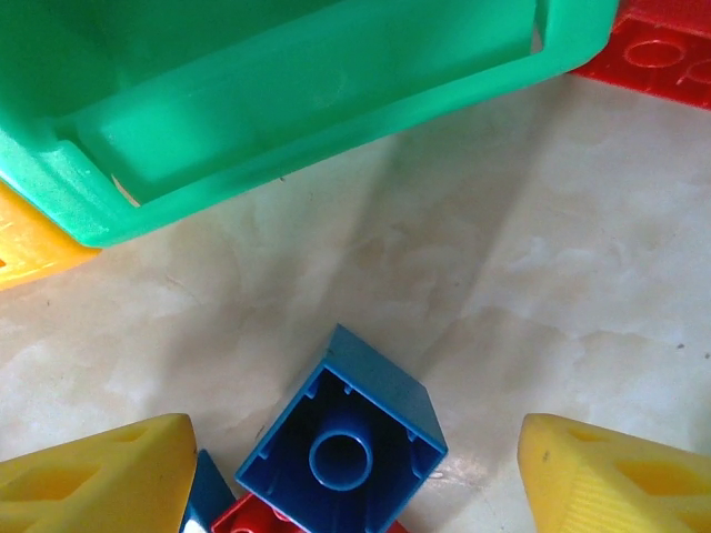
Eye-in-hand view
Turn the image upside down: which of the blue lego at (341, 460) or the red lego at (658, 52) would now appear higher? the blue lego
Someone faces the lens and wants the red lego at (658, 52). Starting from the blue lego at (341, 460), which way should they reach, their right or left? left
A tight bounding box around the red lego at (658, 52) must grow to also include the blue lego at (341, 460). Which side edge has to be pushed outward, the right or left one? left
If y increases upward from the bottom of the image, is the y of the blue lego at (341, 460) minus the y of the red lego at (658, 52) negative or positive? negative
